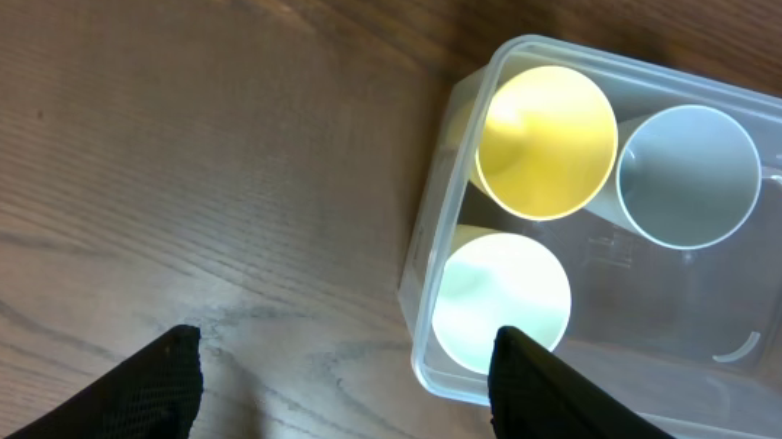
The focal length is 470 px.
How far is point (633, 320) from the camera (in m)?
0.348
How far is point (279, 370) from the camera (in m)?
0.332
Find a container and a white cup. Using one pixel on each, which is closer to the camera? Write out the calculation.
Container: pixel (681, 338), depth ≈ 35.3 cm
White cup: pixel (504, 287), depth ≈ 24.9 cm
Comparison: 24.9 < 35.3
Closer to the camera: white cup
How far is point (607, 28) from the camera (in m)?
0.325
